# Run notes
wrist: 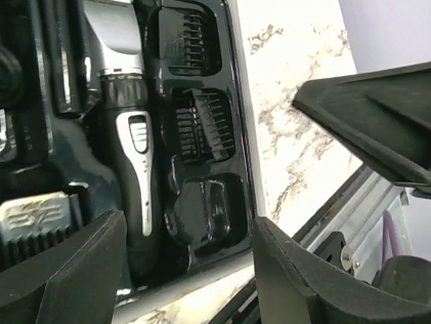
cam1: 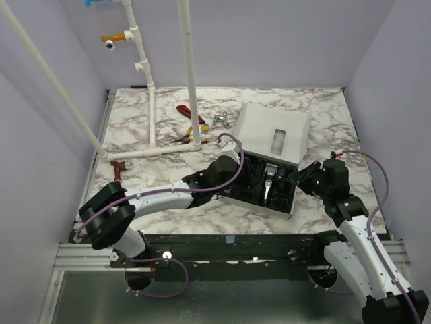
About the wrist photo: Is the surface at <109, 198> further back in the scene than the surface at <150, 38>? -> nope
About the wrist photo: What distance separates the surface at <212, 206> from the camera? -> 28.2 centimeters
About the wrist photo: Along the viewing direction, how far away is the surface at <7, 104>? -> 19.9 centimeters
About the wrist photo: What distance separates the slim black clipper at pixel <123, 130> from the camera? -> 23.3 centimeters
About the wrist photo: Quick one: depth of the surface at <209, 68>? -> 28.5 centimeters
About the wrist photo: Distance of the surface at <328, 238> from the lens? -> 47.9 centimeters
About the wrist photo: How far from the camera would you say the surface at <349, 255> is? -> 49.9 centimeters
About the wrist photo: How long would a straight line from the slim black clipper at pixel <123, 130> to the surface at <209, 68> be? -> 8.6 centimeters
